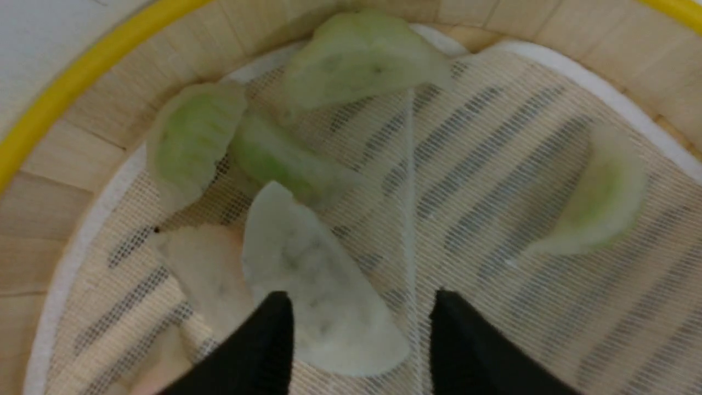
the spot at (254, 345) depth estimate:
3 inches.
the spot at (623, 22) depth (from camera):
6 inches.
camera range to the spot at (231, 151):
6 inches.
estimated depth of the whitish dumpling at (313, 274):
6 inches.
